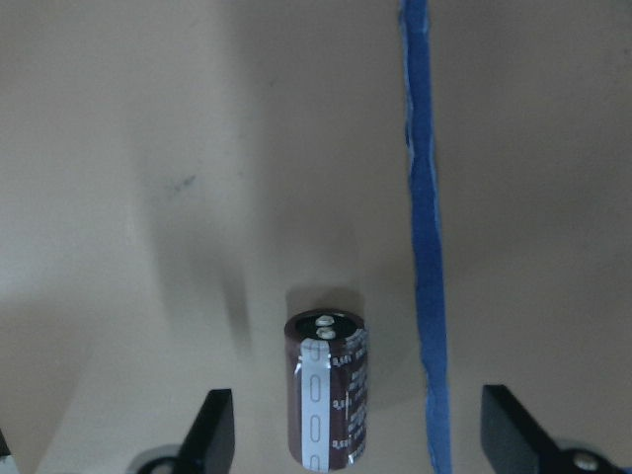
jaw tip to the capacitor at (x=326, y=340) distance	1.0 inches.
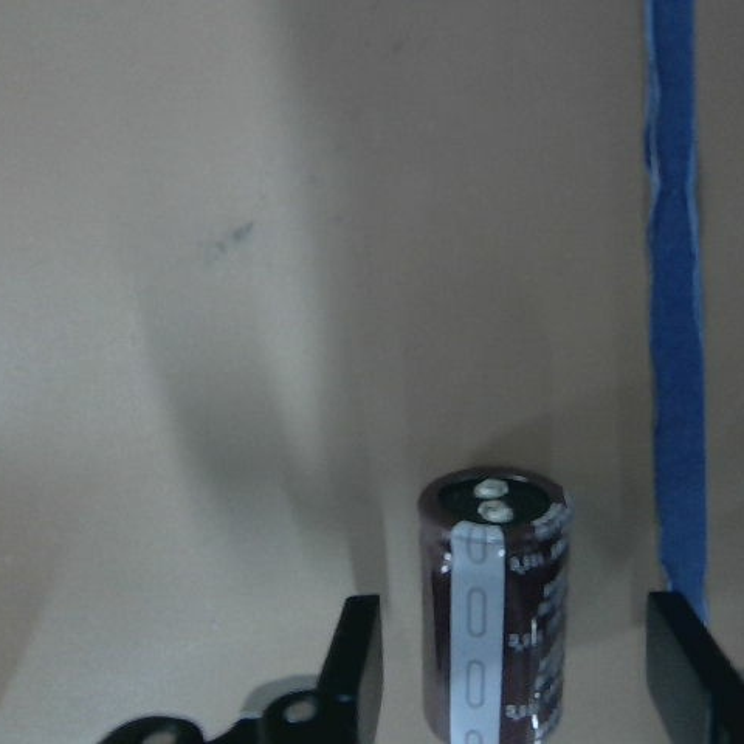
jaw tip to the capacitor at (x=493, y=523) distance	1.6 inches.
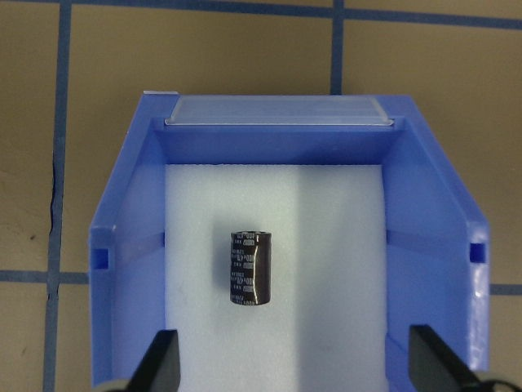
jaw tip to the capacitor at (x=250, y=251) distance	4.6 inches.
